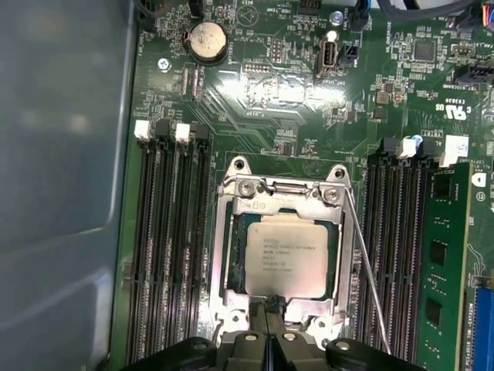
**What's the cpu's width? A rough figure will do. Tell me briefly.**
Approximately 4 cm.

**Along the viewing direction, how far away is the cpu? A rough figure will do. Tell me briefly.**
Depth: 16 cm.

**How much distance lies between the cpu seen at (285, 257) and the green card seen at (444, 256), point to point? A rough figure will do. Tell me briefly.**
Roughly 8 cm.

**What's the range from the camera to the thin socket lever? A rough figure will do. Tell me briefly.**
About 17 cm.

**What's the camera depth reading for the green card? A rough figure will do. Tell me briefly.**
15 cm, roughly.

